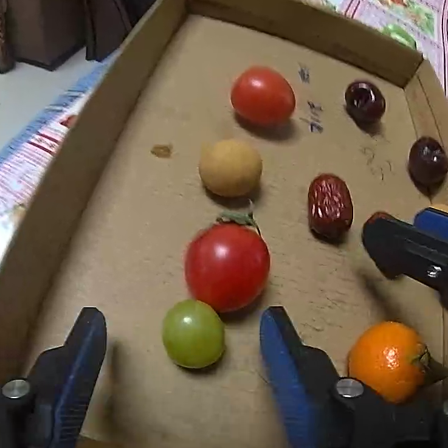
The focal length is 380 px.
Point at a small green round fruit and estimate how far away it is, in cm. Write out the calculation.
Position in the image: (192, 326)
Edges: (162, 334), (224, 334)
Size in pixels = 224 − 162 = 62 px
Actual size ≈ 2.1 cm
Distance from the camera = focal length × actual size ÷ size in pixels = 380 × 2.1 ÷ 62 = 12.9 cm
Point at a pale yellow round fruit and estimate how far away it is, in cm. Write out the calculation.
Position in the image: (229, 167)
Edges: (198, 168), (261, 168)
Size in pixels = 261 − 198 = 63 px
Actual size ≈ 2.9 cm
Distance from the camera = focal length × actual size ÷ size in pixels = 380 × 2.9 ÷ 63 = 17.5 cm
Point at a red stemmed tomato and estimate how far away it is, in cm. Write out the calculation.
Position in the image: (225, 262)
Edges: (227, 223), (227, 311)
Size in pixels = 311 − 223 = 88 px
Actual size ≈ 3.2 cm
Distance from the camera = focal length × actual size ÷ size in pixels = 380 × 3.2 ÷ 88 = 13.8 cm
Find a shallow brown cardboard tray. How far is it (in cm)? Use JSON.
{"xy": [114, 213], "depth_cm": 16.8}
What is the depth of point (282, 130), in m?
0.21
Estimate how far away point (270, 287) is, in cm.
15.7
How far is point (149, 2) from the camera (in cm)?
111.3
